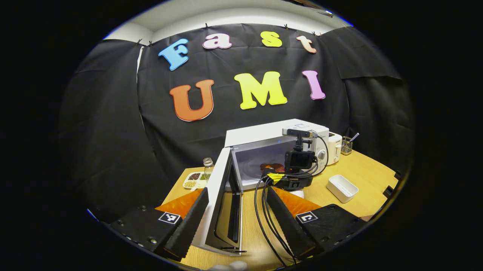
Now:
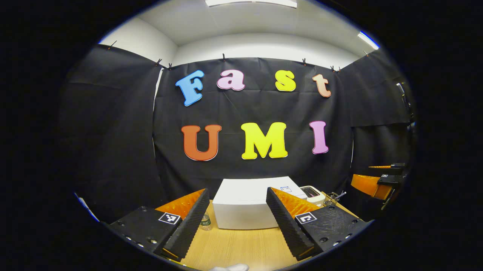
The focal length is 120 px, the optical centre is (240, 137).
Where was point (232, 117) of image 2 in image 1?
[224, 70]
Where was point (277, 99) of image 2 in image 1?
[266, 53]
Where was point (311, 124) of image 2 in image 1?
[303, 72]
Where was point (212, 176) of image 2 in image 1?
[211, 136]
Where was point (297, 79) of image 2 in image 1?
[282, 38]
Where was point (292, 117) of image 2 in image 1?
[284, 67]
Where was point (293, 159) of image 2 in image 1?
[293, 104]
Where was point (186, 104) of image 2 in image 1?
[172, 68]
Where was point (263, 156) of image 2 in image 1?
[263, 103]
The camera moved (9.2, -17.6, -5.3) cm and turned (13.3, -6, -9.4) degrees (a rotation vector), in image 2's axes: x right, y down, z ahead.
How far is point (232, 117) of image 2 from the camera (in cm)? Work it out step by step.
In image 1: (224, 70)
Lens distortion: too large to triangulate
Estimated depth ≈ 84.3 cm
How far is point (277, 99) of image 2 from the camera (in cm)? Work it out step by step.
In image 1: (266, 53)
Lens distortion: too large to triangulate
Estimated depth ≈ 84.2 cm
